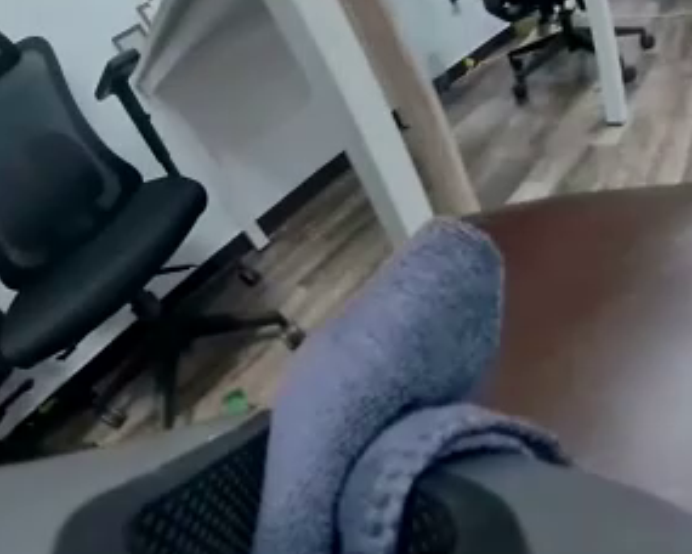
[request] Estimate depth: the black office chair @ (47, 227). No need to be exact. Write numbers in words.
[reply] thirty-one inches
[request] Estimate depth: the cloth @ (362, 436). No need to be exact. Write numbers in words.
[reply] three inches
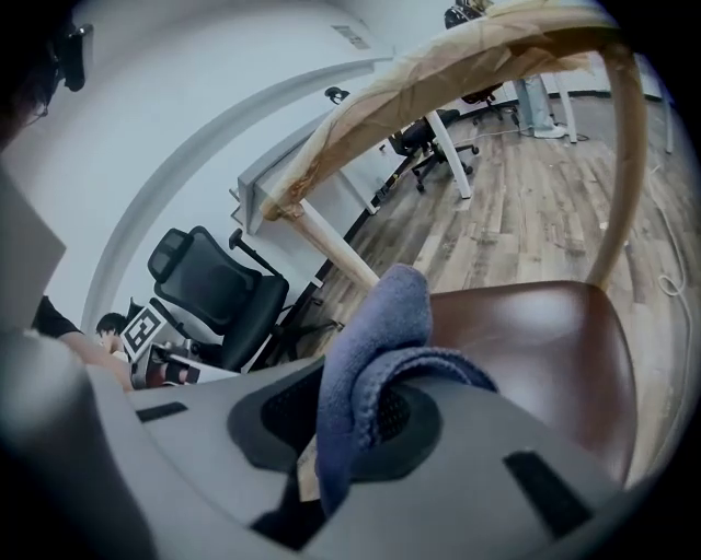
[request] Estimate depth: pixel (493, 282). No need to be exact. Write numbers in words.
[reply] twenty inches
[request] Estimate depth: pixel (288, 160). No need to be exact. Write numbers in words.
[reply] eleven inches
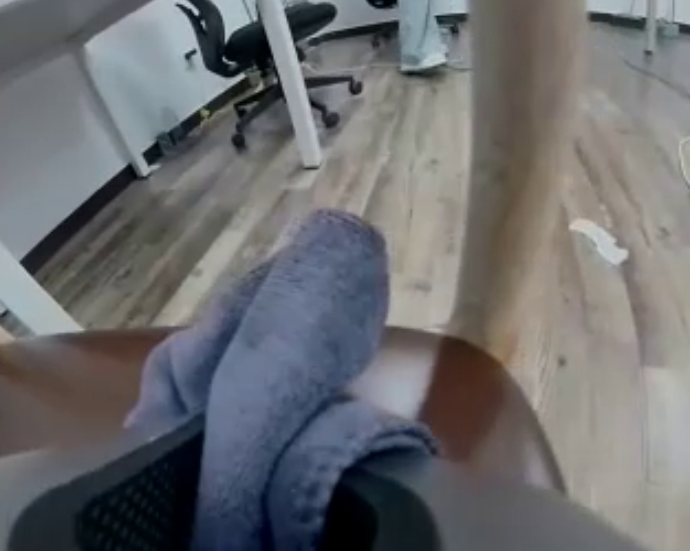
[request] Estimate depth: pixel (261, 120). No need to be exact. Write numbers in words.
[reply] sixty-one inches
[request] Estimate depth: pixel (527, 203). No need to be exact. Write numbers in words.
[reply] three inches
